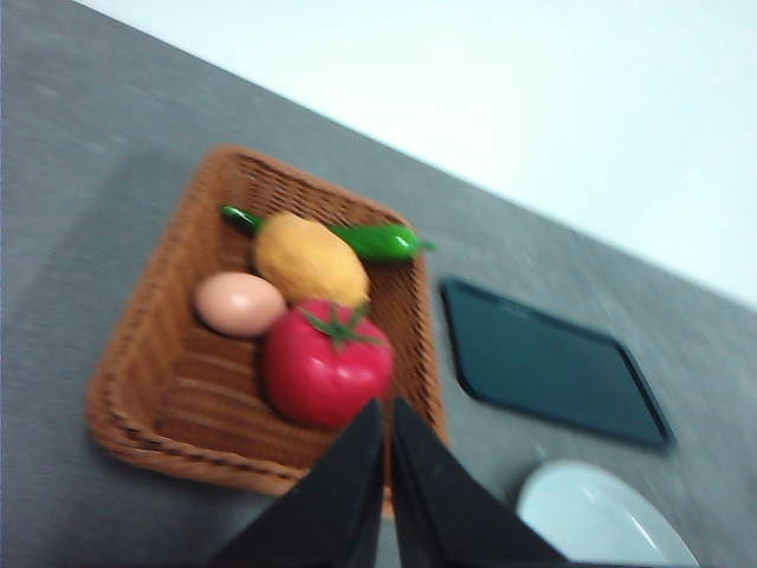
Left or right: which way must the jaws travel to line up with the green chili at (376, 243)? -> Looks like left.
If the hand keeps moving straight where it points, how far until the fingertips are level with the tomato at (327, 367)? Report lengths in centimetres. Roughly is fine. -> 17 cm from the fingertips.
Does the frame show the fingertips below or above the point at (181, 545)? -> In the frame, the fingertips are above the point at (181, 545).
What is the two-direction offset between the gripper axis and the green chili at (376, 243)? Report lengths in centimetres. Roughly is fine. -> In the gripper's frame, pointing the fingers straight at the green chili at (376, 243) calls for a shift of 1 cm to the left and 5 cm down.
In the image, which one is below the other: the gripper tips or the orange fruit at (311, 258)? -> The gripper tips appear below the orange fruit at (311, 258) in the image.
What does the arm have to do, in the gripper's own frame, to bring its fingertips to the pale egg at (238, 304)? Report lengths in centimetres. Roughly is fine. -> The TCP reaches the pale egg at (238, 304) after a tool-frame translation of 10 cm to the left, 6 cm down and 22 cm forward.
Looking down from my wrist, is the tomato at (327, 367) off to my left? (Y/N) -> Y
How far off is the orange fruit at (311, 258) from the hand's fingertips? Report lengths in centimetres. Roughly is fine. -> That's about 28 cm.
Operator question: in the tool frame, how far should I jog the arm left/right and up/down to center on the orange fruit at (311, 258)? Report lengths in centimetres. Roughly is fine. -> It's 6 cm to the left and 5 cm down in the gripper's frame.
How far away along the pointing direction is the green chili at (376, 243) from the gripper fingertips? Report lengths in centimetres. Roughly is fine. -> Approx. 33 cm.
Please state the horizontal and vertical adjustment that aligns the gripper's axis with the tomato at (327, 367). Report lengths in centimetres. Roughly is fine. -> The in-plane displacement from the gripper axis to the tomato at (327, 367) amounts to 4 cm to the left and 8 cm down.
